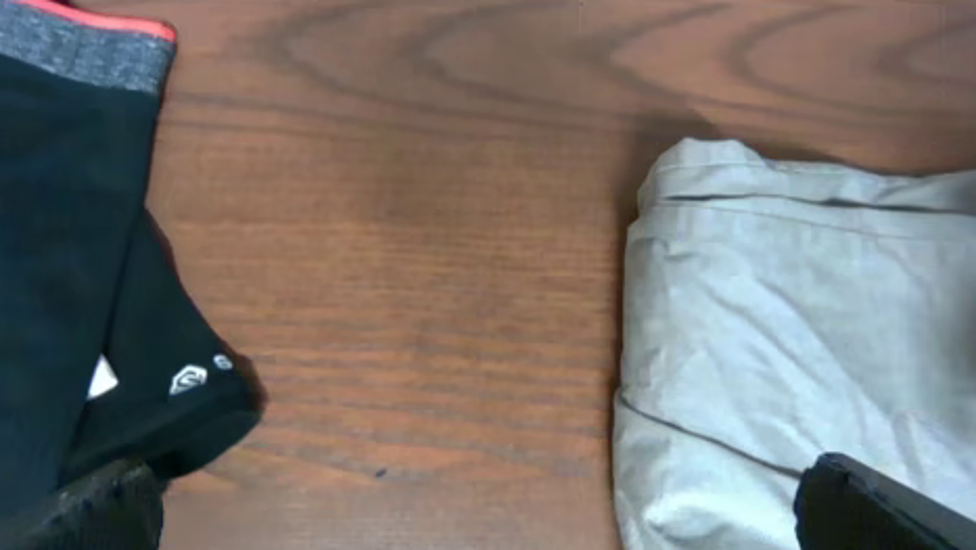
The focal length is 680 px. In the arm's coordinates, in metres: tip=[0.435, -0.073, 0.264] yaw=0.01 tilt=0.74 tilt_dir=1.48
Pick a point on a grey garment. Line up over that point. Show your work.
Grey garment: at (868, 316)
Where the gripper would land: (429, 458)
Offset right in the picture ≈ 0.227 m
Offset up in the picture ≈ 0.075 m
Picture right, in the arm's axes = (cos(yaw), sin(yaw)) = (cos(0.01), sin(0.01)) = (1.000, 0.010)
Picture up, in the arm's axes = (-sin(yaw), cos(yaw)) = (-0.010, 1.000)
Move = offset right × picture right + offset up × picture up = 0.227 × (1.000, 0.010) + 0.075 × (-0.010, 1.000) = (0.226, 0.077) m
Goal = tip + move = (0.435, -0.073) + (0.226, 0.077) = (0.661, 0.004) m
Length of the move = √(0.226² + 0.077²) = 0.239 m
Lined up before the move (within 0.02 m)? 0.239 ≥ 0.02, so no
